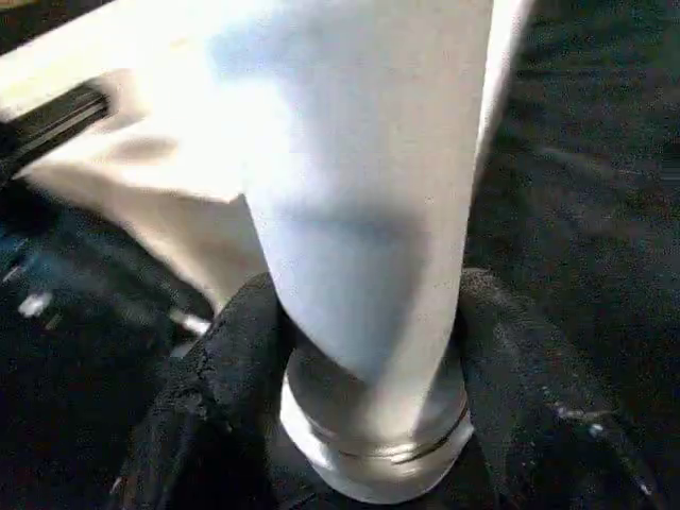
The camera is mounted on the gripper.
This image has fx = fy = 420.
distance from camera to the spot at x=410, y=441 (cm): 9.7
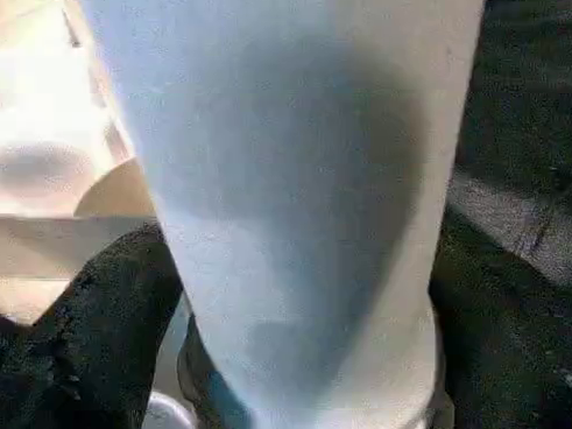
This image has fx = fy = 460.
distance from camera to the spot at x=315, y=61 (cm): 4.2
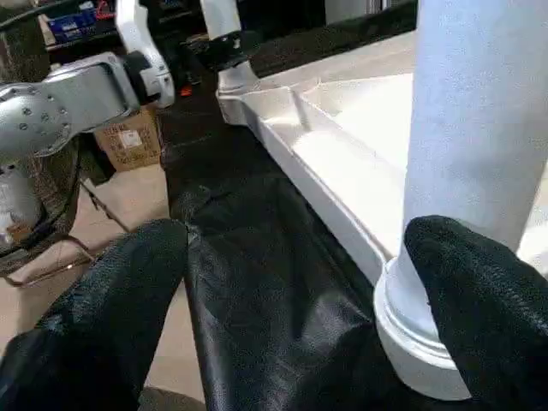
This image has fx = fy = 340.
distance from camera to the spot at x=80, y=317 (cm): 6.1
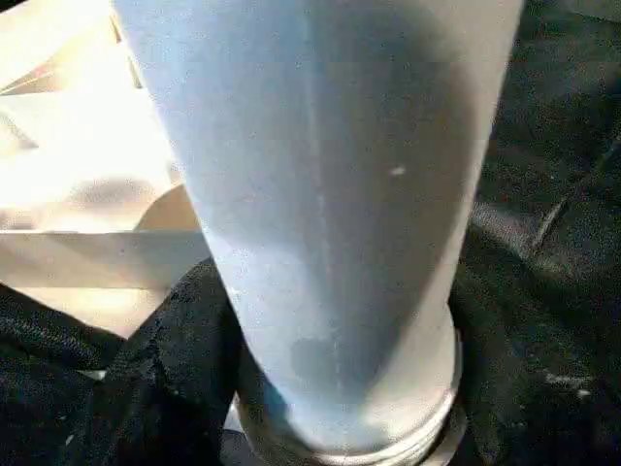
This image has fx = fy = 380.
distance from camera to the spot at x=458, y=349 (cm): 7.9
